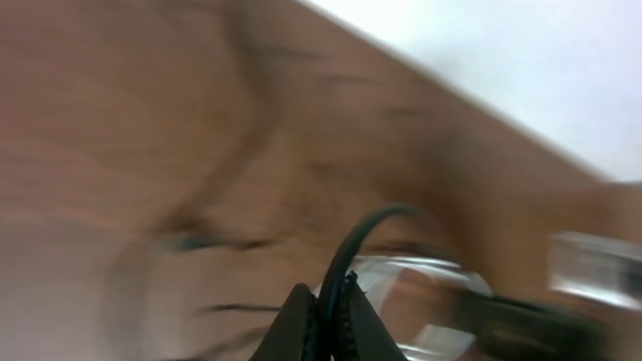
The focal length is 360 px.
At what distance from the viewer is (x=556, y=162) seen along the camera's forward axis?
716mm

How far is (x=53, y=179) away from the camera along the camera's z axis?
1.050 feet

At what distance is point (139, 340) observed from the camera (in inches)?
13.17

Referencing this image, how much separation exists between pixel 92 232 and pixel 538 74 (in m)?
0.60

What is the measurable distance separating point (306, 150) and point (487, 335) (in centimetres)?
27.8

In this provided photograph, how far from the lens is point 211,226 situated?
37.8cm

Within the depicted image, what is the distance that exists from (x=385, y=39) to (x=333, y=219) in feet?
0.90

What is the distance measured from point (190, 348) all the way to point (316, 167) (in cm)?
23.9

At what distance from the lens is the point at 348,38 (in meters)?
0.50

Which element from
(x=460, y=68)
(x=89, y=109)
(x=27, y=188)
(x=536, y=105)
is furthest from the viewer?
(x=536, y=105)

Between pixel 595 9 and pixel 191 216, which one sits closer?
pixel 191 216

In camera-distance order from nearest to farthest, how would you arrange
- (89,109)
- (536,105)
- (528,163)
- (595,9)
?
(89,109)
(595,9)
(536,105)
(528,163)

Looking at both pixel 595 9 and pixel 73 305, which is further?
pixel 595 9

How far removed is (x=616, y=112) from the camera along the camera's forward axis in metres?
0.57

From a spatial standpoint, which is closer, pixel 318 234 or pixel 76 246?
pixel 76 246

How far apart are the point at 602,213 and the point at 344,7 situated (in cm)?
73.4

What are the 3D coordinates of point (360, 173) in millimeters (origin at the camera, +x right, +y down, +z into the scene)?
(52, -9, 478)

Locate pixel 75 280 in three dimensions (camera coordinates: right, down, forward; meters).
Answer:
(-0.217, 0.089, 0.318)

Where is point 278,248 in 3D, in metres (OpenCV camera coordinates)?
(-0.048, 0.078, 0.410)

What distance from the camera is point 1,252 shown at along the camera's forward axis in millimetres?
297

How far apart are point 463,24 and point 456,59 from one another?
7.5cm

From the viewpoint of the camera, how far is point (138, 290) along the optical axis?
339mm

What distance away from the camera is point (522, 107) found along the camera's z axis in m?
0.61
